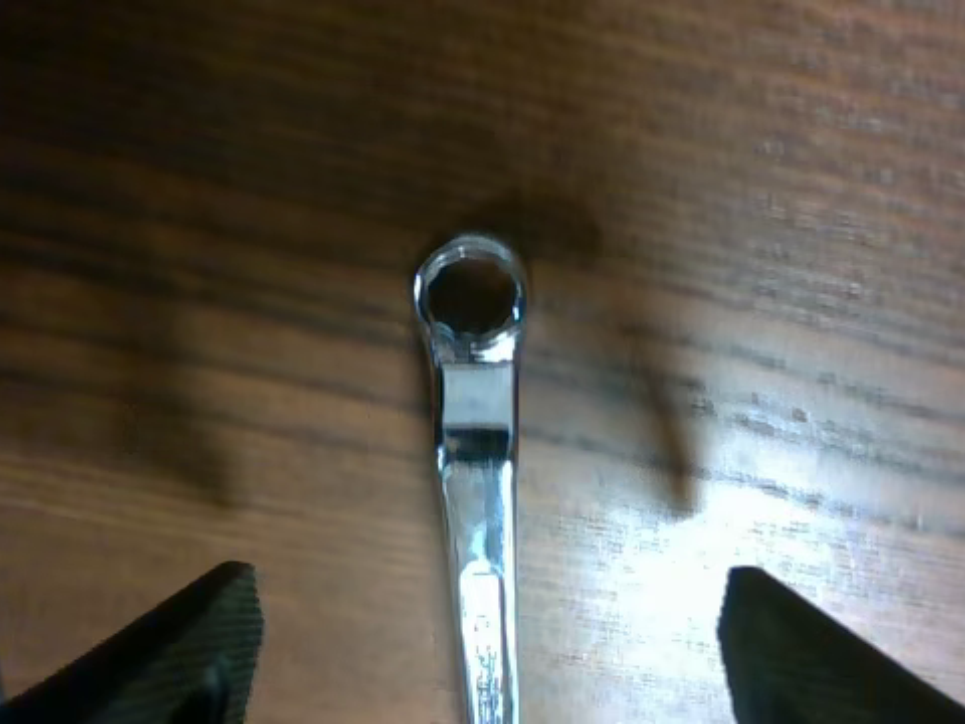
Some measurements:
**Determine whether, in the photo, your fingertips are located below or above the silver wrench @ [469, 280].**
below

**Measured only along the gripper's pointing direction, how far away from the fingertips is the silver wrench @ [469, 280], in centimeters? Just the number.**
1.6

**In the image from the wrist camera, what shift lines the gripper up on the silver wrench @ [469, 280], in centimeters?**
0.3 left / 4.3 up

